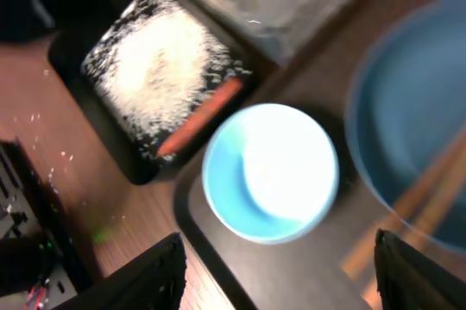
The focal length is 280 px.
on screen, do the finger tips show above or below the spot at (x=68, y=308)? Above.
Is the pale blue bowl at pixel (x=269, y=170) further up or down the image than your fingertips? Up.
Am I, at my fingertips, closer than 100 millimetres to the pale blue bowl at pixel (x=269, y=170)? No.
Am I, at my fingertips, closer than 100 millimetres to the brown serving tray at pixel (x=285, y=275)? No.
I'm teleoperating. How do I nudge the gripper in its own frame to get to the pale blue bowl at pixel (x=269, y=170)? Left: 5 millimetres; down: 65 millimetres; forward: 185 millimetres.
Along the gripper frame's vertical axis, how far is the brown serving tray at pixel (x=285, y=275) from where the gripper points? Down: 147 millimetres.
